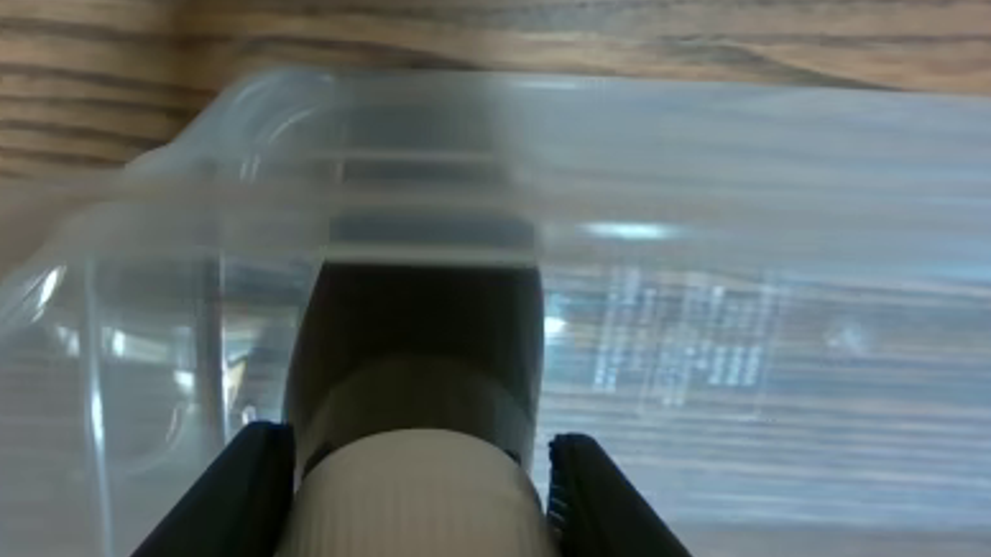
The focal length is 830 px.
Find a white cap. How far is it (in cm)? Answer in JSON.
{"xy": [420, 553], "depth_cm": 6.8}
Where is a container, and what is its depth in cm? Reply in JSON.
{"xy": [885, 325], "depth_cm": 19.4}
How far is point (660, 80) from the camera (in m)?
0.174
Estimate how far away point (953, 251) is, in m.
0.188
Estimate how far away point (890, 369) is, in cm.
19.8
